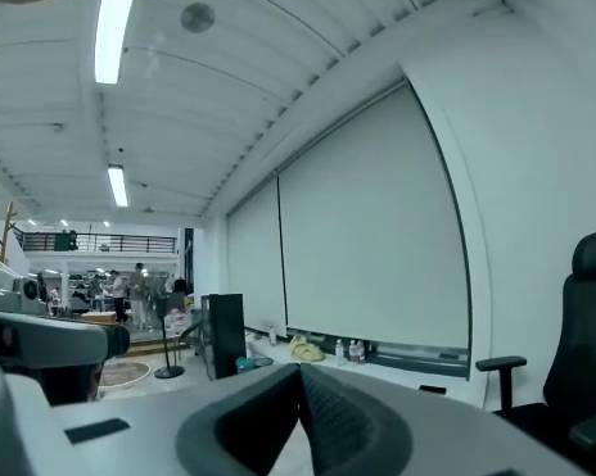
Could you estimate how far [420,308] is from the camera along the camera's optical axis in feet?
3.328

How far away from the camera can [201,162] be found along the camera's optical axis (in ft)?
8.324

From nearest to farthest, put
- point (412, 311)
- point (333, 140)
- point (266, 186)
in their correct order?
point (412, 311)
point (333, 140)
point (266, 186)

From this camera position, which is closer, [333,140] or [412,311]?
[412,311]

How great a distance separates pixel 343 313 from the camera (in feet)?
4.739

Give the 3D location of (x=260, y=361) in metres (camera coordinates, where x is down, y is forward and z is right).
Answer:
(1.334, 1.823, -0.422)

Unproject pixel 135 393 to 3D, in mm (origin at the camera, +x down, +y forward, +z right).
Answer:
(1277, 1038, -1439)

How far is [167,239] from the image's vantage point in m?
6.821

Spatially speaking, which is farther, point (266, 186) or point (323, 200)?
point (266, 186)

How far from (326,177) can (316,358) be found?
1.612 m

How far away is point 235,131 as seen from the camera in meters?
2.138

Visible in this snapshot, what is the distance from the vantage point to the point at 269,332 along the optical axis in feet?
6.608

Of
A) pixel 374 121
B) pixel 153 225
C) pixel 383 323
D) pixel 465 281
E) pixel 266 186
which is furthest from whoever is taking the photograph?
pixel 153 225

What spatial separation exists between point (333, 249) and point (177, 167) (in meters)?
2.472

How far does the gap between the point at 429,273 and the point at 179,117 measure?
2.598 metres

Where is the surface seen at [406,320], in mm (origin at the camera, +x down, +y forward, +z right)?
(505, 1067, 701)

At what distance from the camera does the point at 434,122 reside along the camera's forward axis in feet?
3.071

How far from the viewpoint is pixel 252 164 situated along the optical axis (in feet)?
8.107

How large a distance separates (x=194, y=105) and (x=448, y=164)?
7.116ft

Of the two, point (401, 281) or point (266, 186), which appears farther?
point (266, 186)

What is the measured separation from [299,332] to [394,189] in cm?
161.4

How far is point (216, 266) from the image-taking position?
3.401m

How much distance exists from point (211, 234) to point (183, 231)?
3.577 meters
